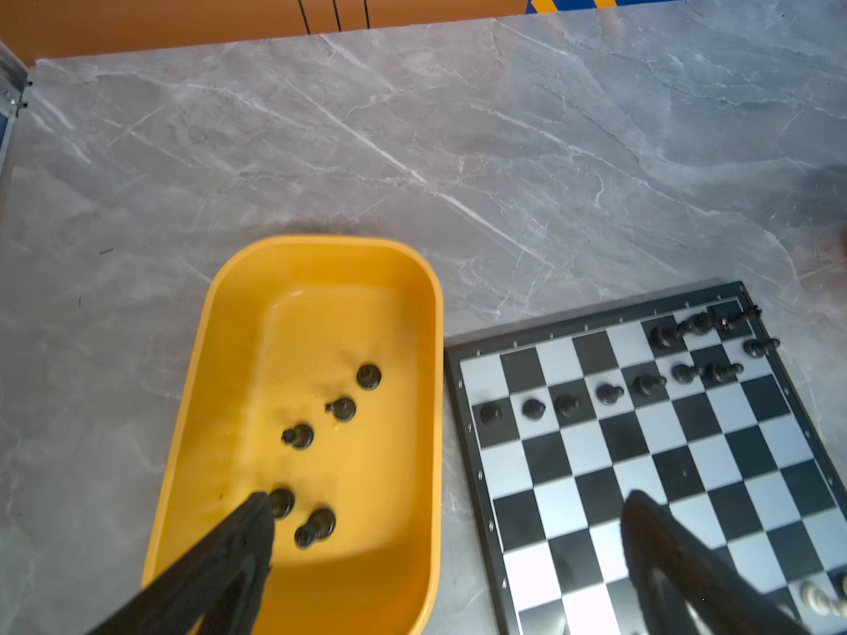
- remaining end effector advance to the board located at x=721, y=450: 14.0 centimetres
- jaw tips to the yellow tray located at x=317, y=307 forward along the approach axis: 22.1 centimetres
- side offset from the gripper to the yellow tray located at x=317, y=307: Left by 11.1 centimetres
- lateral correction for the board: Right
